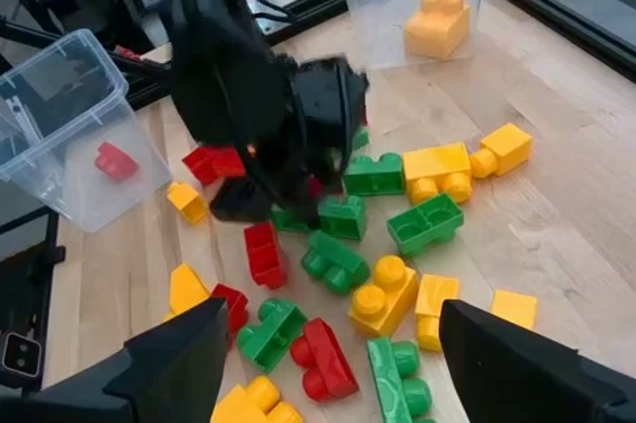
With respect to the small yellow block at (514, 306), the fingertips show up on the left side of the frame.
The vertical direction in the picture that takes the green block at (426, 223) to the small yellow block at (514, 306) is down.
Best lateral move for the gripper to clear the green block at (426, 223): left.
